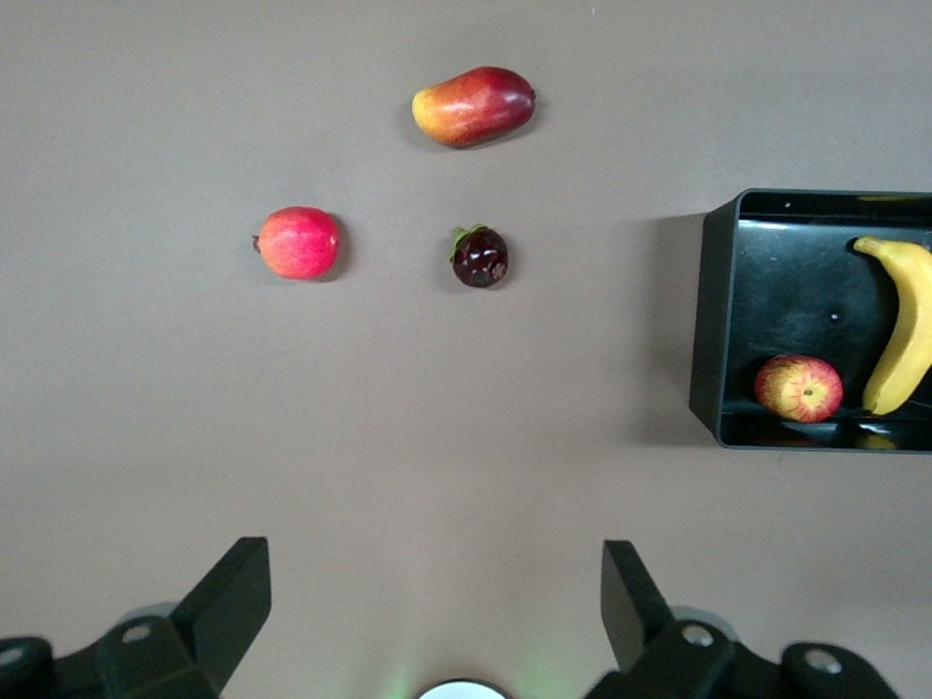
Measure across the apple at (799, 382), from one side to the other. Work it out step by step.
True size ≈ 6.6 cm
Edges: (799, 356), (799, 421)
Apparent size = 421 − 356 = 65 px
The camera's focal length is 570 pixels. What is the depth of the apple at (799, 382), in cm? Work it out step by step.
Distance = focal length × true size ÷ apparent size = 570 × 6.6 ÷ 65 = 57.9 cm
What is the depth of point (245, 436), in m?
0.659
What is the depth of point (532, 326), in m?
0.627
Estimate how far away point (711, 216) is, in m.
0.581
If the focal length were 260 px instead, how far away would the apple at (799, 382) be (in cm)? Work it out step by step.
Distance = focal length × true size ÷ apparent size = 260 × 6.6 ÷ 65 = 26.4 cm
